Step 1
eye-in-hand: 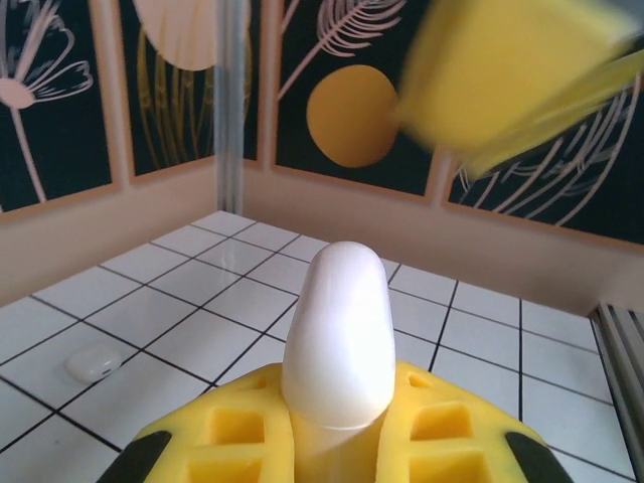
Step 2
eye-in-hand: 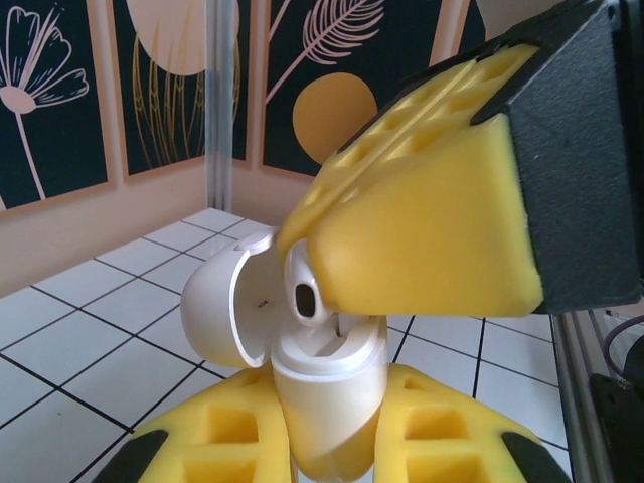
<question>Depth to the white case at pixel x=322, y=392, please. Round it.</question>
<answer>~7 cm.</answer>
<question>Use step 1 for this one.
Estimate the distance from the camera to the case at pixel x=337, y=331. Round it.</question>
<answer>~7 cm.</answer>
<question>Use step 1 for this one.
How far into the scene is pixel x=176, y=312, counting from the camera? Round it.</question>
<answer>~52 cm.</answer>
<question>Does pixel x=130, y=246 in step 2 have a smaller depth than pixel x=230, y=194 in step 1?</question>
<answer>Yes.</answer>
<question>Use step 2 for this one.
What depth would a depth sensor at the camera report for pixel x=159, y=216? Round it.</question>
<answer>~78 cm.</answer>
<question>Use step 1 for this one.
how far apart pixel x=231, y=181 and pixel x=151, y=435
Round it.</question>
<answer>~82 cm.</answer>
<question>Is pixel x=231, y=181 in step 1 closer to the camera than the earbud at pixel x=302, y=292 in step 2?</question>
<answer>No.</answer>
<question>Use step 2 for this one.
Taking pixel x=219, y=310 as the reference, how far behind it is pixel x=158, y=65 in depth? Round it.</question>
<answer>~61 cm.</answer>
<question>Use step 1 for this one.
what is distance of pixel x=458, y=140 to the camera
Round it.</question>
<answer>~8 cm.</answer>
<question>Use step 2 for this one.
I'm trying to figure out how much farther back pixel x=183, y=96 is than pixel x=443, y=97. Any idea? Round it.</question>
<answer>~67 cm.</answer>
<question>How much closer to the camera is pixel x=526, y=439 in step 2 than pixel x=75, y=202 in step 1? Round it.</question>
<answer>50 cm.</answer>
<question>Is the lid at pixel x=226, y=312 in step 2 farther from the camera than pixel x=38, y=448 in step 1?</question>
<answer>No.</answer>
